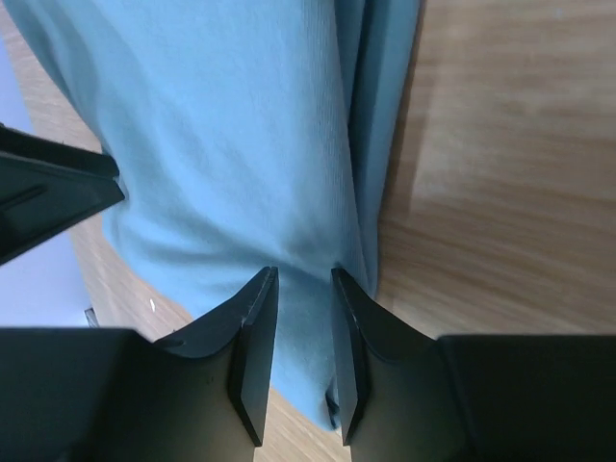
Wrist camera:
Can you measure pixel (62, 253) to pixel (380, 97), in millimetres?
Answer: Approx. 762 mm
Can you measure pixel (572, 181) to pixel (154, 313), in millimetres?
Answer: Approx. 390 mm
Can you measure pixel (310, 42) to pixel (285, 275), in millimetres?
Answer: Approx. 89 mm
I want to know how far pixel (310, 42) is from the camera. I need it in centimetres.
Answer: Approx. 11.3 cm
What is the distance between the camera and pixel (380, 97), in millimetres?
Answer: Approx. 114 mm
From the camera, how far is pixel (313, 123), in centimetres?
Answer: Approx. 12.3 cm
